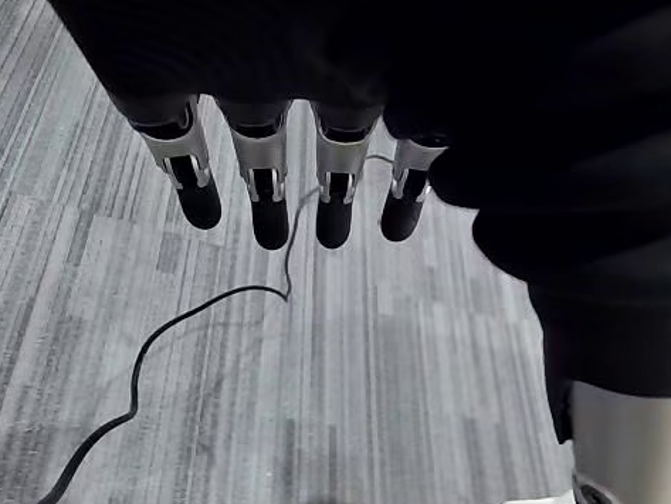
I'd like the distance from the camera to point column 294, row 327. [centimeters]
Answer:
Roughly 71.1 centimeters.
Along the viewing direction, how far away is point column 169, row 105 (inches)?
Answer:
Roughly 4.3 inches.
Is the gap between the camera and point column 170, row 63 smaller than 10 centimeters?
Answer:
yes
